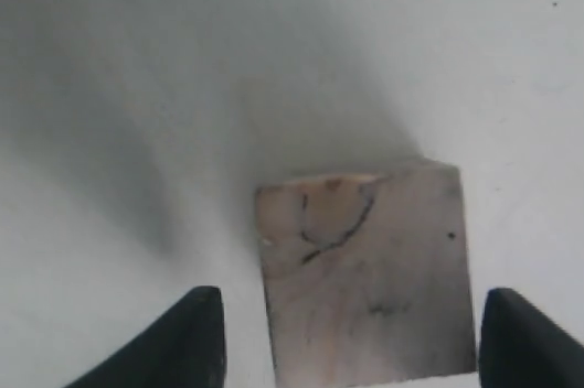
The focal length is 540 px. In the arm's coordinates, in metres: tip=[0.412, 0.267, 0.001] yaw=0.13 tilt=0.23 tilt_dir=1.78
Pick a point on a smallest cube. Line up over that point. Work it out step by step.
Smallest cube: pixel (367, 286)
Going straight down, the gripper lands at: (349, 319)
Offset right in the image: about 0.003 m
Offset up in the image: about 0.014 m
Image right, in the arm's axes = (cos(yaw), sin(yaw)) = (cos(0.13), sin(0.13)) = (0.992, 0.130)
Image up, in the arm's axes = (-sin(yaw), cos(yaw)) = (-0.130, 0.992)
Move = offset right * image right + offset up * image up = 0.003 * (0.992, 0.130) + 0.014 * (-0.130, 0.992) = (0.001, 0.014) m
Target = tip + move = (0.412, 0.267) + (0.001, 0.014) = (0.413, 0.281) m
Length of the move = sqrt(0.001^2 + 0.014^2) = 0.014 m
Lined up before moving (within 0.02 m)? 0.014 < 0.02, so yes
